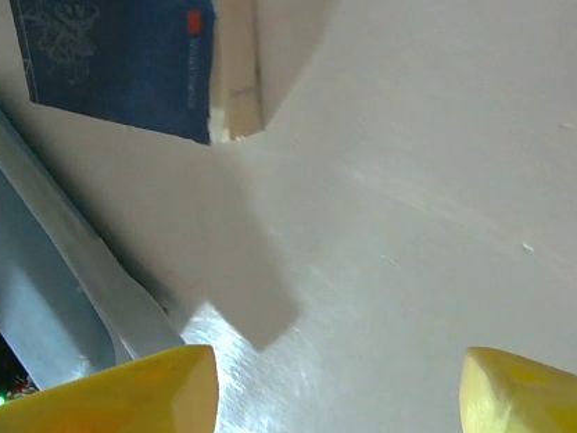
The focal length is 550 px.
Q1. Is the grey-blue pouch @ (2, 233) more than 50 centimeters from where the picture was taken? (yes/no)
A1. no

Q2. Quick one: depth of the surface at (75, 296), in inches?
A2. 9.6 inches

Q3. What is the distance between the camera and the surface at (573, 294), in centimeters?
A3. 14.3 centimeters

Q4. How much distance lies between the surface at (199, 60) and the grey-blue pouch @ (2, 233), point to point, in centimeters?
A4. 13.8 centimeters

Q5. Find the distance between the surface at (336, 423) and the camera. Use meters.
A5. 0.222 meters

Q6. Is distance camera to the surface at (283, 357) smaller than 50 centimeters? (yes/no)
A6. yes

